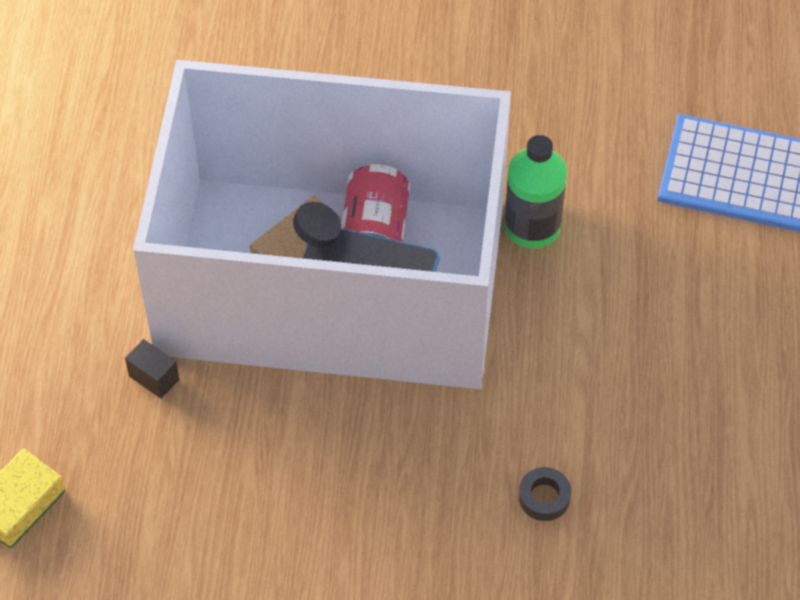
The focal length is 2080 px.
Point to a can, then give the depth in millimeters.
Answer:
(376, 201), 2402 millimeters

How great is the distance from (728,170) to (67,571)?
3.024 feet

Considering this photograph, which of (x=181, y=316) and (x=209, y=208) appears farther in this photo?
(x=209, y=208)

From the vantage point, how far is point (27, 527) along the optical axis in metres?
2.276

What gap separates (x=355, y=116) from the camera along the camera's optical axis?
238.5 cm

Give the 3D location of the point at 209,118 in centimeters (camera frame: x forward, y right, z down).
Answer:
(242.3, -22.2, -21.2)

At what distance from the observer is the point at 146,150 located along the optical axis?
255.9 cm

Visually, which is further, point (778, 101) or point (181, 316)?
point (778, 101)

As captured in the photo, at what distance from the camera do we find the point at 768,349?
2.406 metres

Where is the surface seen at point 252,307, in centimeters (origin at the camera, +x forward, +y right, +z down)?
(228.7, -16.2, 0.8)

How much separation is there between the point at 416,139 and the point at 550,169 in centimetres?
16.0

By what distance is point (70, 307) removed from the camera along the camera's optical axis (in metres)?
2.438

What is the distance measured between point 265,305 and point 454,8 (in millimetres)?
593

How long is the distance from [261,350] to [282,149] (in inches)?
9.99

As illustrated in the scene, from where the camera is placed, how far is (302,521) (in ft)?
7.513

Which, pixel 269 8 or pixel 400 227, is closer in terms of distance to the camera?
pixel 400 227

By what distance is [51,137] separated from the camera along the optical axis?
8.430ft

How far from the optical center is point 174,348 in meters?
2.384
